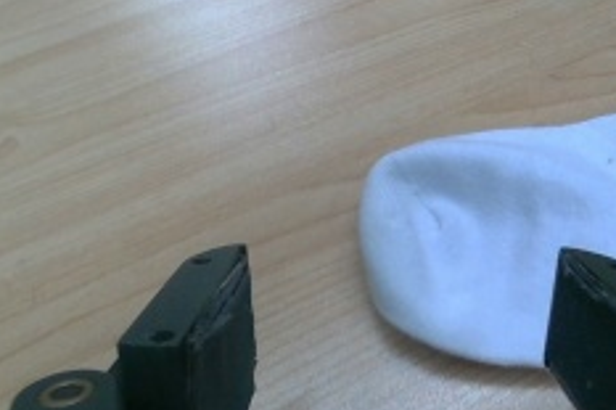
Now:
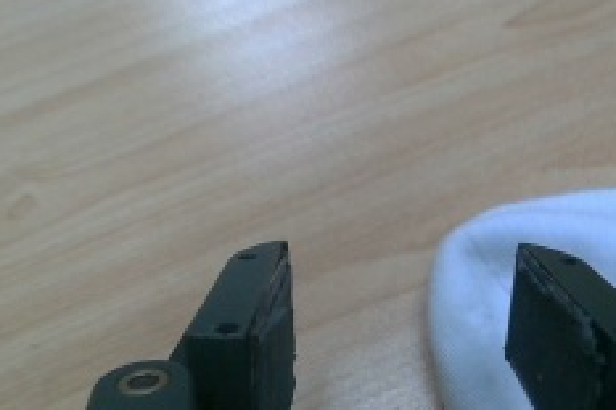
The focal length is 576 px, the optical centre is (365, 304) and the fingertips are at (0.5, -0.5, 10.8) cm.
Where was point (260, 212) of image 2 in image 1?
[220, 150]
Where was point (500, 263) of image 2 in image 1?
[423, 186]
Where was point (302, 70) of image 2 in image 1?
[257, 31]
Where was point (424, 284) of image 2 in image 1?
[357, 206]
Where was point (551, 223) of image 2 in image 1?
[465, 153]
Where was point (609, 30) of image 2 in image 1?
out of view
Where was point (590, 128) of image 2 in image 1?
[506, 80]
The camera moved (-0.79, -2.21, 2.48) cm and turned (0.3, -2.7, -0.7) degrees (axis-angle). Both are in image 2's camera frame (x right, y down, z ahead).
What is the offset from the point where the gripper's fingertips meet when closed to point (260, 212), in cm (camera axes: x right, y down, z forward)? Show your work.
Same point in image 1: (220, 150)
Lens distortion: small
With the camera's turn undone = (220, 150) rotated by (-0.3, 2.7, 0.7) degrees = (251, 153)
Disparity in y = 153 - 212 = -59 px
Pixels from centre = 153 - 304 = -151 px
Depth = (focal length * move down - pixels from centre * move ahead) / disparity = (576 * (-2.21) - (-151) * 2.48) / (-59) = (-1272.96 - (-374.48)) / (-59) = -898.48 / (-59) = 15.2 cm
Right of the camera = (x - centre x) * depth / focal length = (260 - 365) * 15.2 / 576 = -2.8 cm
Down from the camera = (y - centre y) * depth / focal length = (212 - 304) * 15.2 / 576 = -2.4 cm
Offset = (right, down, depth) - fingertips = (-2.8, -2.4, 15.2) - (0.5, -0.5, 10.8) = (-3.3, -1.9, 4.4) cm
Between the fingers? no
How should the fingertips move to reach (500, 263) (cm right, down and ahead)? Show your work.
Same point in image 1: (423, 186)
Lens distortion: small
With the camera's turn undone = (423, 186) rotated by (-0.3, 2.7, 0.7) degrees = (452, 189)
Disparity in y = 189 - 263 = -74 px
Pixels from centre = 189 - 304 = -115 px
Depth = (focal length * move down - pixels from centre * move ahead) / disparity = (576 * (-2.21) - (-115) * 2.48) / (-74) = (-1272.96 - (-285.2)) / (-74) = -987.76 / (-74) = 13.3 cm
Right of the camera = (x - centre x) * depth / focal length = (500 - 365) * 13.3 / 576 = 3.1 cm
Down from the camera = (y - centre y) * depth / focal length = (263 - 304) * 13.3 / 576 = -0.9 cm
Offset = (right, down, depth) - fingertips = (3.1, -0.9, 13.3) - (0.5, -0.5, 10.8) = (2.6, -0.4, 2.5) cm
Between the fingers? no
